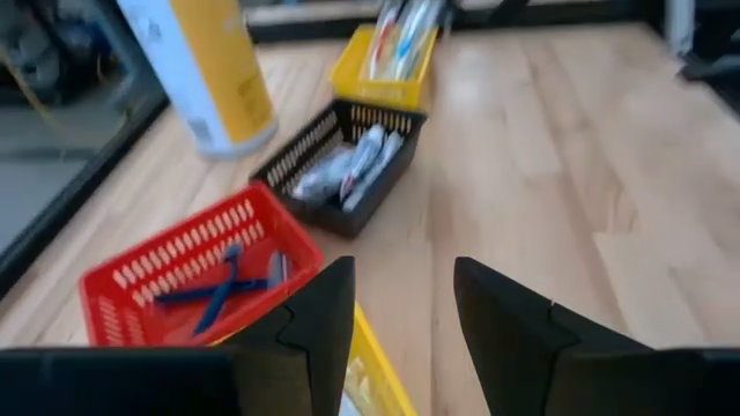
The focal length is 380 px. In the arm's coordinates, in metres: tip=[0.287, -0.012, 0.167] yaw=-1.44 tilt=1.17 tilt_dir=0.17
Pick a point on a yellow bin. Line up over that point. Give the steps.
Yellow bin: at (399, 94)
Spot straight below the gripper: below the image
Error right in the image: about 0.010 m
Error up in the image: about 0.349 m
Image right, in the arm's axes = (cos(yaw), sin(yaw)) = (cos(-1.44), sin(-1.44)) = (0.130, -0.991)
Image up, in the arm's axes = (-sin(yaw), cos(yaw)) = (0.991, 0.130)
Move = error right * image right + error up * image up = 0.010 * (0.130, -0.991) + 0.349 * (0.991, 0.130) = (0.347, 0.035) m
Goal = tip + move = (0.287, -0.012) + (0.347, 0.035) = (0.634, 0.023) m
Length of the move = sqrt(0.347^2 + 0.035^2) = 0.349 m
Already lined up (within 0.02 m)? 0.349 >= 0.02, so no
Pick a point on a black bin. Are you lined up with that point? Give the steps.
Black bin: at (340, 125)
Spot straight below the gripper: below the image
Error right in the image: about -0.060 m
Error up in the image: about 0.313 m
Image right, in the arm's axes = (cos(yaw), sin(yaw)) = (cos(-1.44), sin(-1.44)) = (0.130, -0.991)
Image up, in the arm's axes = (-sin(yaw), cos(yaw)) = (0.991, 0.130)
Move = error right * image right + error up * image up = -0.060 * (0.130, -0.991) + 0.313 * (0.991, 0.130) = (0.302, 0.100) m
Goal = tip + move = (0.287, -0.012) + (0.302, 0.100) = (0.589, 0.088) m
Length of the move = sqrt(0.302^2 + 0.100^2) = 0.318 m
Lined up (within 0.02 m)? 0.318 >= 0.02, so no
